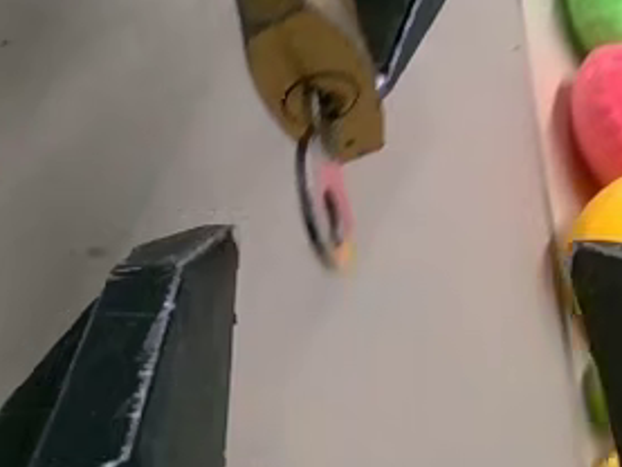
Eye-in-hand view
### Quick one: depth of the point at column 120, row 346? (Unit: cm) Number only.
7.3

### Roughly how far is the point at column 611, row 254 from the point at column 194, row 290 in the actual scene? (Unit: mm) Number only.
45

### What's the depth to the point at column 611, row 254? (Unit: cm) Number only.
9.6

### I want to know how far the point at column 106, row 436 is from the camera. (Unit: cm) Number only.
6.5

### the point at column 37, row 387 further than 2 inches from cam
yes

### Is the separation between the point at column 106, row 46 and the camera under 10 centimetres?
no

